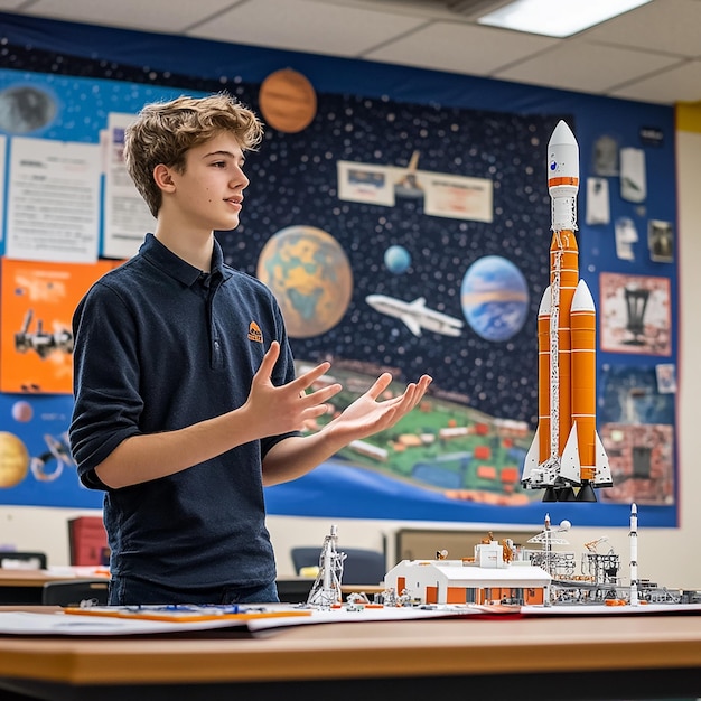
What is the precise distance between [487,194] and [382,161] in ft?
2.04

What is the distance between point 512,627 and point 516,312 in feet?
17.2

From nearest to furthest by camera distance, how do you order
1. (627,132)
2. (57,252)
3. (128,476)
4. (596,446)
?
(128,476) < (596,446) < (57,252) < (627,132)

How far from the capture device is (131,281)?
7.14ft

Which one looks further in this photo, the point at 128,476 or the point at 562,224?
the point at 562,224

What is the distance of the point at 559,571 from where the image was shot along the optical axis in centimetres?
254

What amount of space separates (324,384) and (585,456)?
355 centimetres

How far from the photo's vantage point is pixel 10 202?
5715mm

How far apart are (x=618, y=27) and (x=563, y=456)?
3786 mm

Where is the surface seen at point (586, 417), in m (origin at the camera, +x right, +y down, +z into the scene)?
(0.54, 0.15, 2.88)

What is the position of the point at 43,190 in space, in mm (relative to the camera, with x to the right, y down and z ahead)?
(-1406, -730, 5773)

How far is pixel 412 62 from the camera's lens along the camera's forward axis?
258 inches

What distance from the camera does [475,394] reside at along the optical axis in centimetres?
657

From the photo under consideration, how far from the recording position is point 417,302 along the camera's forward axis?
6531 mm

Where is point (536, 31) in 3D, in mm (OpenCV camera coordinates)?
(897, -1532, 6070)

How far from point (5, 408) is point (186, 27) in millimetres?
1998

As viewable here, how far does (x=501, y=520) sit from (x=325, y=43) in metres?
2.59

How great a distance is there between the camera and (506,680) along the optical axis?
1.36m

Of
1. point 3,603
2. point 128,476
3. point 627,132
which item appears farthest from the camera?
point 627,132

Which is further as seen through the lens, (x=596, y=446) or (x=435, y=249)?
(x=435, y=249)

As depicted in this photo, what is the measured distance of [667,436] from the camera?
7035 mm

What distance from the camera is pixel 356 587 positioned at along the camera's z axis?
4.29 meters

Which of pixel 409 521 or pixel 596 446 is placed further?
pixel 409 521
